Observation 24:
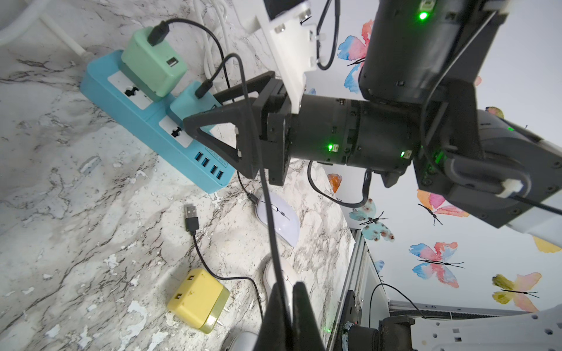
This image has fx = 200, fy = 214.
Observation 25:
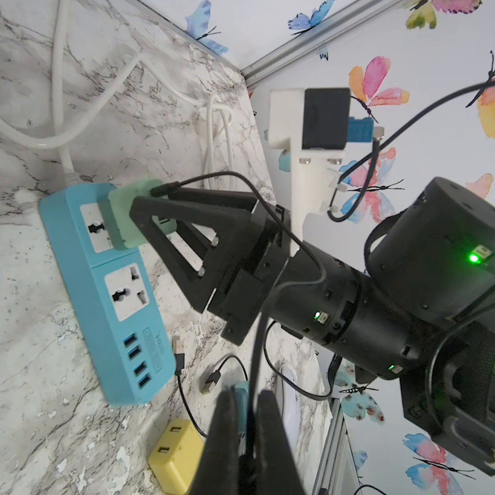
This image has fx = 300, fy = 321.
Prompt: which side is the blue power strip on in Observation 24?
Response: left

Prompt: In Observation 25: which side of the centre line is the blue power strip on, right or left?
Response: left

